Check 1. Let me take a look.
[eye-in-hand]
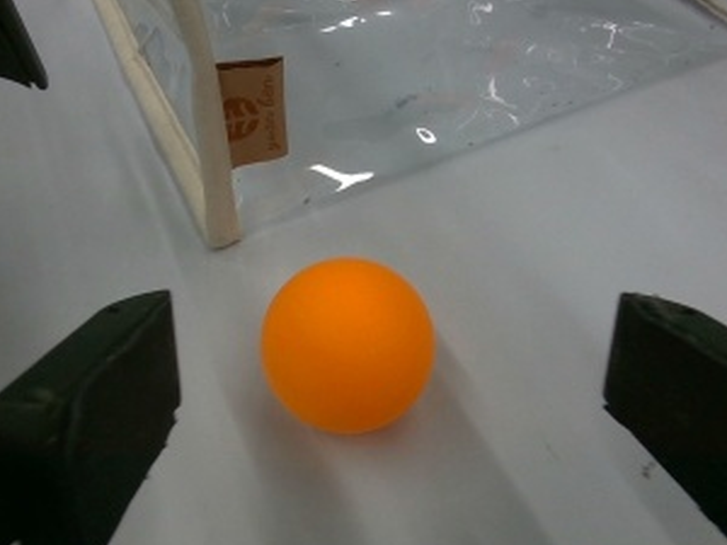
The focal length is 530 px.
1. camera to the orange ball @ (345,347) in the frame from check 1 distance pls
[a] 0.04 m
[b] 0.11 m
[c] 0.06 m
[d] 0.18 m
[b]
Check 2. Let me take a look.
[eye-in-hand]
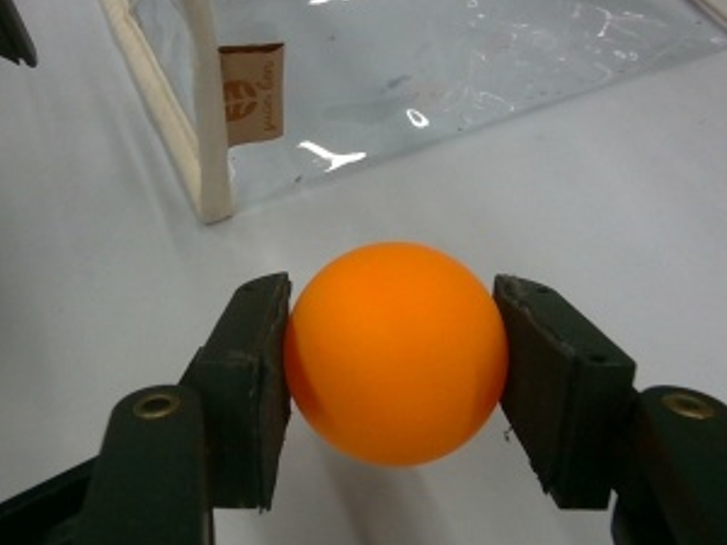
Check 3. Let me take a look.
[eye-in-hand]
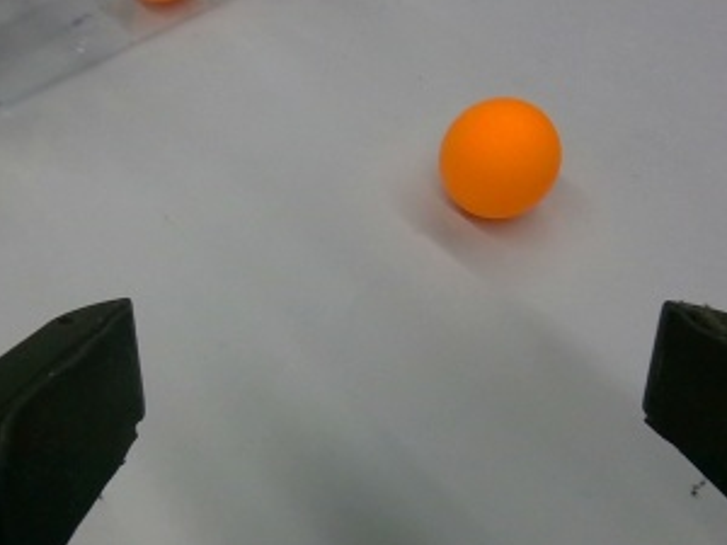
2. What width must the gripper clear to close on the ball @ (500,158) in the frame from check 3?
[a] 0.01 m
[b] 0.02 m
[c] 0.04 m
[c]
